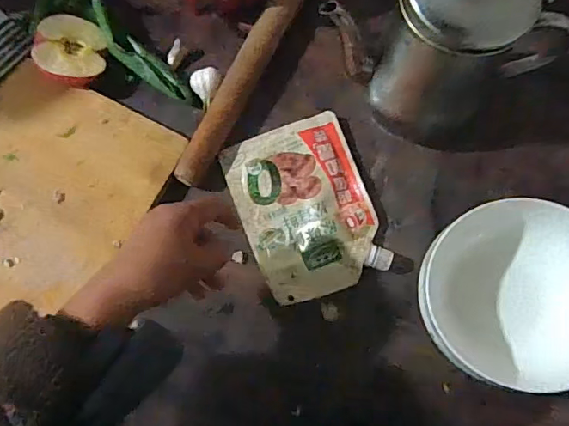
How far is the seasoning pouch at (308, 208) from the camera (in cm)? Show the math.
Edges: (273, 129), (338, 292)
Physical size ≈ 17.2 cm
Size in pixels = √((338 - 273)² + (292 - 129)²) = 175 px
Focal length ≈ 490 px
Depth = focal length × physical size / size in pixels = 490 × 17.2 / 175 = 48.2 cm
